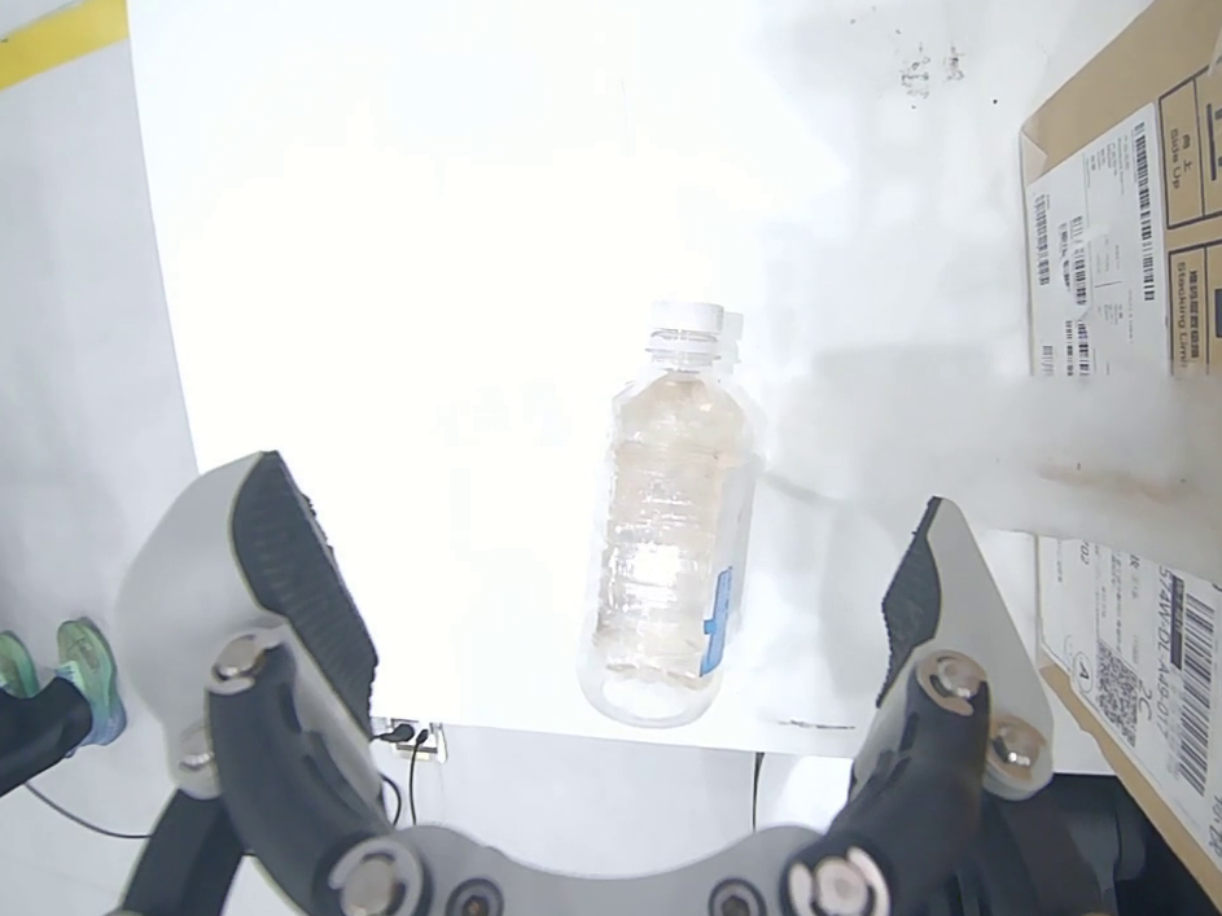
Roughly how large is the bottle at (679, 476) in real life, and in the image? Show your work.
True span ≈ 18.1 cm
Edges: (648, 726), (701, 303)
Span in pixels = √((701 - 648)² + (726 - 303)²) = 426 px
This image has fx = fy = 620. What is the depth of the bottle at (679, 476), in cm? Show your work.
Distance from the camera = focal length · true span / span in pixels = 620 · 18.1 / 426 = 26.3 cm
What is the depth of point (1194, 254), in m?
0.14
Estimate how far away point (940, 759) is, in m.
0.07
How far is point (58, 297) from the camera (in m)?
1.15
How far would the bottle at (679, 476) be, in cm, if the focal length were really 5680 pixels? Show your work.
Distance from the camera = focal length · true span / span in pixels = 5680 · 18.1 / 426 = 241.3 cm
